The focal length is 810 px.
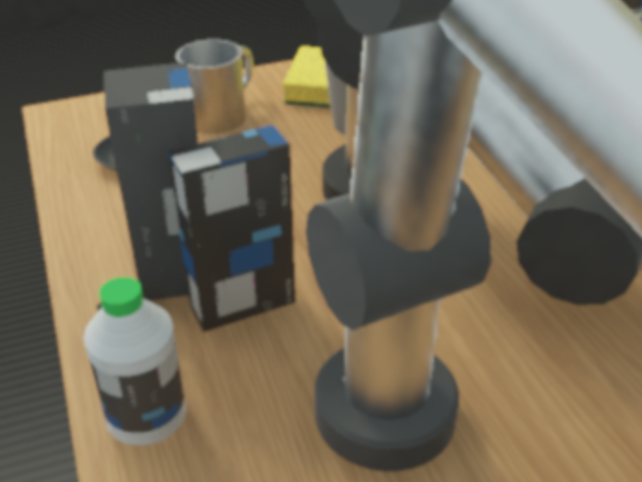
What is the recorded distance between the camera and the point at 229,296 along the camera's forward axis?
72.5 cm

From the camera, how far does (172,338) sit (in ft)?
2.00

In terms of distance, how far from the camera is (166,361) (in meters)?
0.60

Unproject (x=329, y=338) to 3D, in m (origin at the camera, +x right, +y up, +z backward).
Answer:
(0.007, -0.088, -0.731)

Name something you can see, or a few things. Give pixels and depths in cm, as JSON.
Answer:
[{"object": "bottle", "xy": [135, 364], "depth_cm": 58.3}, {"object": "mug", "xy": [218, 84], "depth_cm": 97.8}, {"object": "box", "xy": [144, 170], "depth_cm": 68.3}]

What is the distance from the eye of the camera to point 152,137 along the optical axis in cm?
66.6

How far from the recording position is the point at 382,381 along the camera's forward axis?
588 mm

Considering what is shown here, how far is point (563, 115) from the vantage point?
0.38m

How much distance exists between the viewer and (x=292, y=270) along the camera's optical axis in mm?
742

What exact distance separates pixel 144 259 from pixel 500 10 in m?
0.46

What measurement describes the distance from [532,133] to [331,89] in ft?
1.16

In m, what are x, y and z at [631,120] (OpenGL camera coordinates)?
(0.137, 0.053, -0.361)

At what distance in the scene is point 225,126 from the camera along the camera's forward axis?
1.02 metres

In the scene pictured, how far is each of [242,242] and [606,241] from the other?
29.7cm
